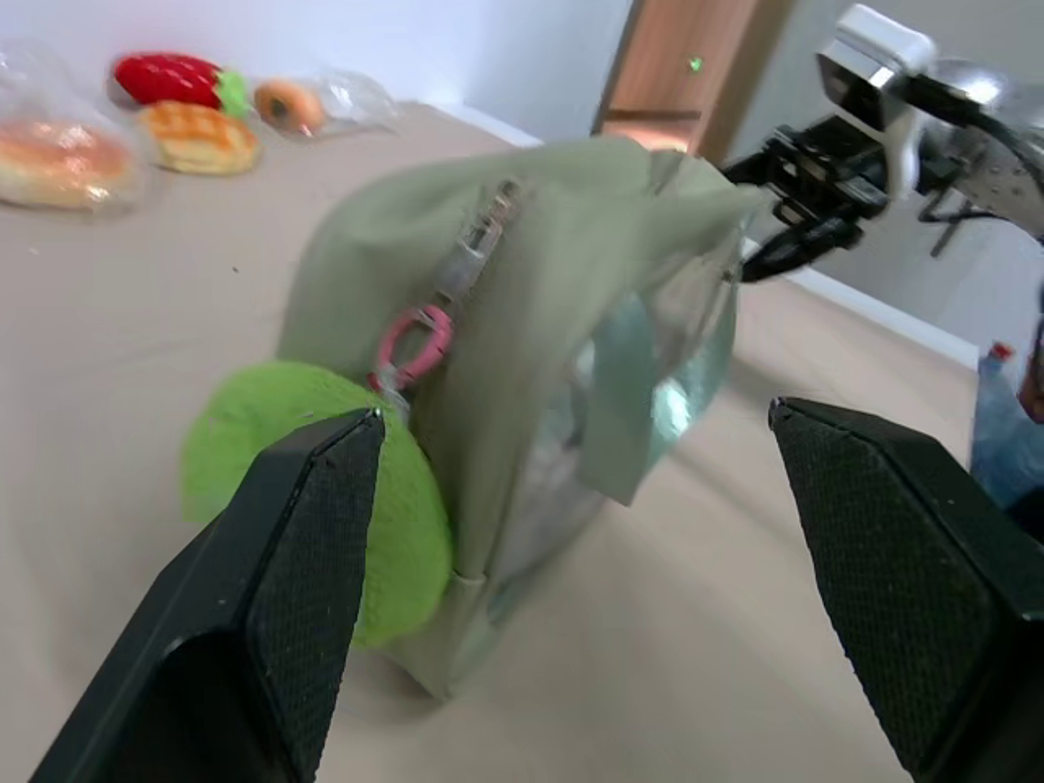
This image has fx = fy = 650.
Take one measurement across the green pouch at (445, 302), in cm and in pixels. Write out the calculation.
Real span ≈ 13.3 cm
Edges: (341, 205), (639, 483)
Span in pixels = √((639 − 341)² + (483 − 205)²) = 408 px
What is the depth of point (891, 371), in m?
0.589
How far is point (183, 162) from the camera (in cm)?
49.6
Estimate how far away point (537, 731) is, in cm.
21.6
